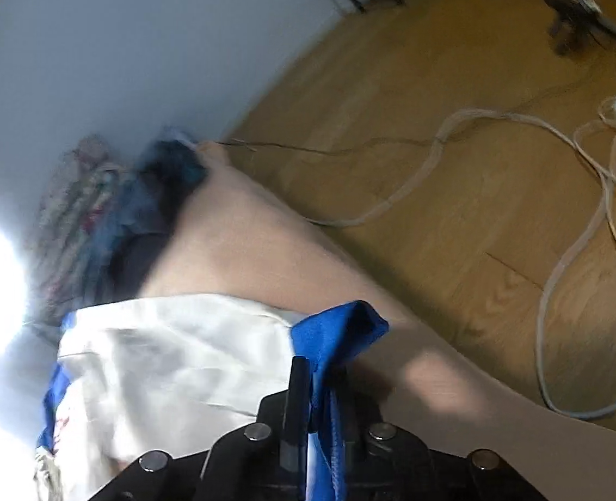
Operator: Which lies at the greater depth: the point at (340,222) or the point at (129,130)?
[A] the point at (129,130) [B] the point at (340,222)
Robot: [A]
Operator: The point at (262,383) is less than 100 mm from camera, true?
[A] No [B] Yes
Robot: [A]
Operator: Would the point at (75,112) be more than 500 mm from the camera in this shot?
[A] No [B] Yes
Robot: [B]
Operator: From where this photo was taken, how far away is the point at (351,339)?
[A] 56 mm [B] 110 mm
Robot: [B]
